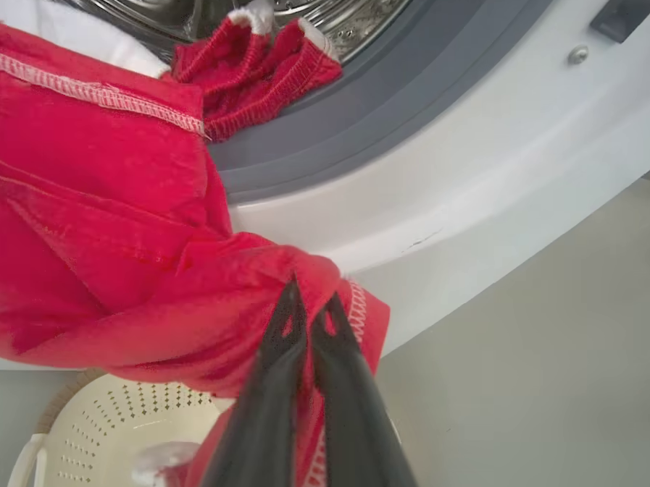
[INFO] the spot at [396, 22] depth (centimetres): 18.3
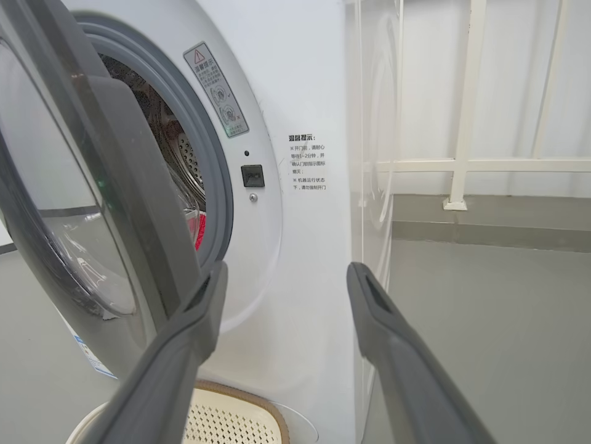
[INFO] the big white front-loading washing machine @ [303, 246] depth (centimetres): 28.3
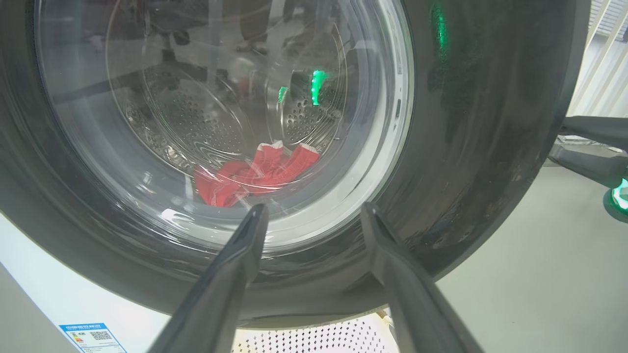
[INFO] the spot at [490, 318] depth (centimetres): 52.5
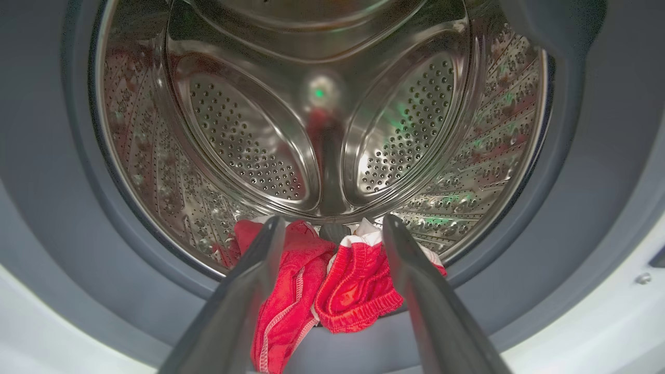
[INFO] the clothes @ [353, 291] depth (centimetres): 22.3
